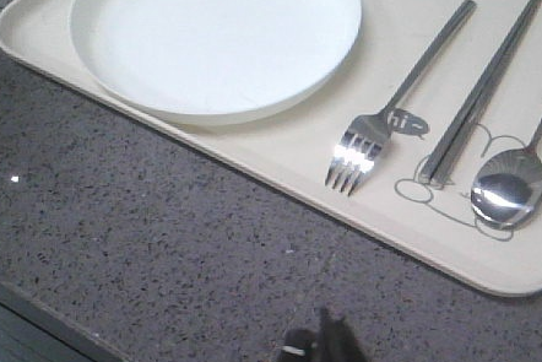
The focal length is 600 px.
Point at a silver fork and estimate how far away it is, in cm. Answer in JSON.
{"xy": [357, 151], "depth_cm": 34.8}
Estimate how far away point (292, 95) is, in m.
0.34
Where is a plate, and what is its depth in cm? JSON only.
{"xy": [210, 26], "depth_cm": 40.3}
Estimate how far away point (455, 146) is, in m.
0.35
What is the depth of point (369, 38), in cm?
40.0
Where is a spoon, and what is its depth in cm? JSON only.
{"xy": [509, 185], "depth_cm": 32.7}
